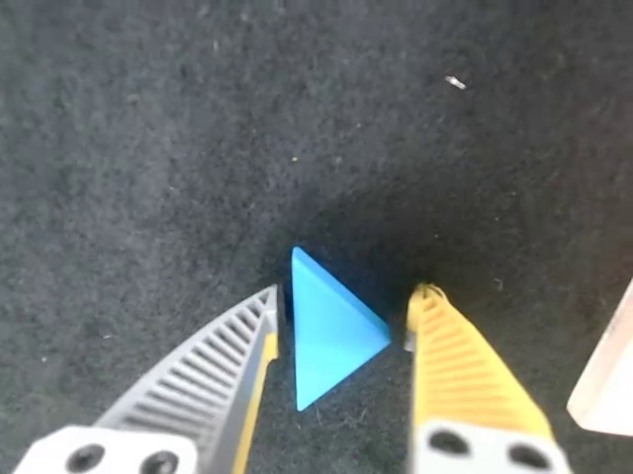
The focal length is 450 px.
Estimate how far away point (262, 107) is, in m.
0.095
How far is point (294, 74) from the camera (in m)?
0.093
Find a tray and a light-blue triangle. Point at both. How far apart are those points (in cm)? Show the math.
Tray: pixel (605, 386), depth ≈ 11.9 cm
Light-blue triangle: pixel (331, 331), depth ≈ 11.2 cm
Gap in the image plane ≈ 7.5 cm
Depth gap = 11.9 - 11.2 = 0.7 cm
Distance = √(gap in the image plane² + depth gap²) = √(7.5² + 0.7²) = 7.5 cm
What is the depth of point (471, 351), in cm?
9.6
